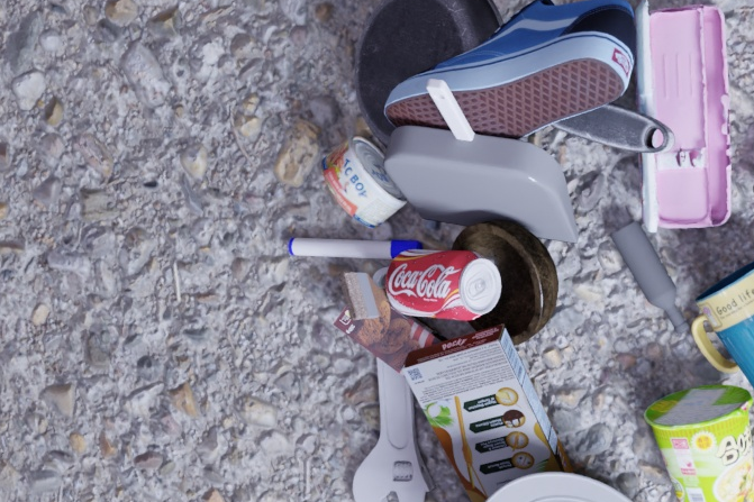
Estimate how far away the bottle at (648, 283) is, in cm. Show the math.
Edges: (622, 227), (684, 332)
Physical size ≈ 11.5 cm
Size in pixels = √((684 − 622)² + (332 − 227)²) = 122 px
Focal length ≈ 1030 px
Depth = focal length × physical size ÷ size in pixels = 1030 × 11.5 ÷ 122 = 97.1 cm
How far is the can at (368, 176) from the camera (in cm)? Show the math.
Edges: (343, 145), (381, 223)
Physical size ≈ 8.5 cm
Size in pixels = √((381 − 343)² + (223 − 145)²) = 87 px
Depth = focal length × physical size ÷ size in pixels = 1030 × 8.5 ÷ 87 = 100.6 cm
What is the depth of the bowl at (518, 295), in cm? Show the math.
Edges: (516, 223), (516, 344)
Physical size ≈ 11.7 cm
Size in pixels = 344 − 223 = 121 px
Depth = focal length × physical size ÷ size in pixels = 1030 × 11.7 ÷ 121 = 99.6 cm
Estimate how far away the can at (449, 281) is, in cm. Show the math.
Edges: (383, 286), (502, 286)
Physical size ≈ 11.1 cm
Size in pixels = 502 − 383 = 119 px
Depth = focal length × physical size ÷ size in pixels = 1030 × 11.1 ÷ 119 = 96.1 cm
